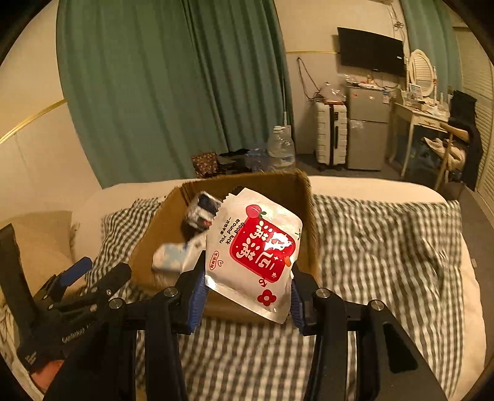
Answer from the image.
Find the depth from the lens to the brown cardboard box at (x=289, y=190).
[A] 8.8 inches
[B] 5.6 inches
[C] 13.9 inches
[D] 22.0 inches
C

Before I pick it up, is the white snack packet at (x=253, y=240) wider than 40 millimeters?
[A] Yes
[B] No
A

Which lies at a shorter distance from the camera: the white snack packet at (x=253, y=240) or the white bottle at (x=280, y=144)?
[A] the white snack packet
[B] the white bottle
A

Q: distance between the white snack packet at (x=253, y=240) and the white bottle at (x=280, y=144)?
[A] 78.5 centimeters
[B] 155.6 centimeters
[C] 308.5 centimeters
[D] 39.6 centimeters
B

